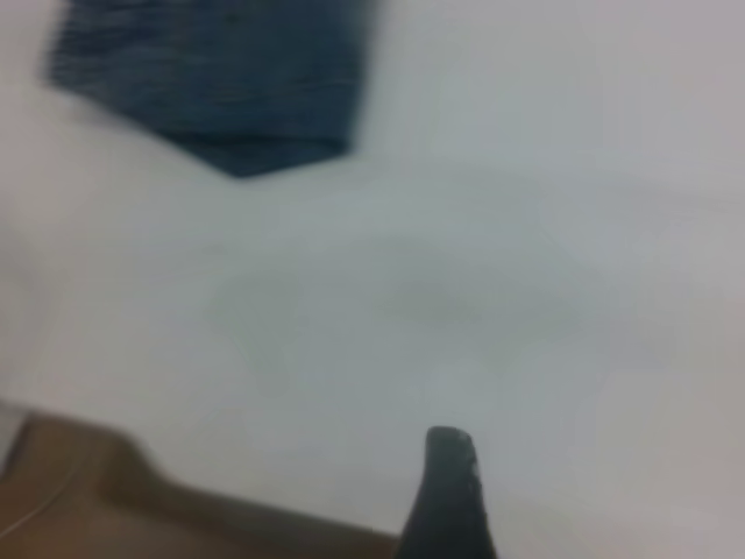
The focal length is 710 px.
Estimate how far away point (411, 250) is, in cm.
54.6
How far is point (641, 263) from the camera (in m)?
0.518
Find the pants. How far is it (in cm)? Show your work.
Pixel: (220, 83)
Endpoints: (64, 88), (361, 88)
Span in pixels = 361 − 64 = 297 px
True span ≈ 26.5 cm
Distance = focal length × true span / span in pixels = 710 × 26.5 / 297 = 63.4 cm
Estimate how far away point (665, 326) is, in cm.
49.8
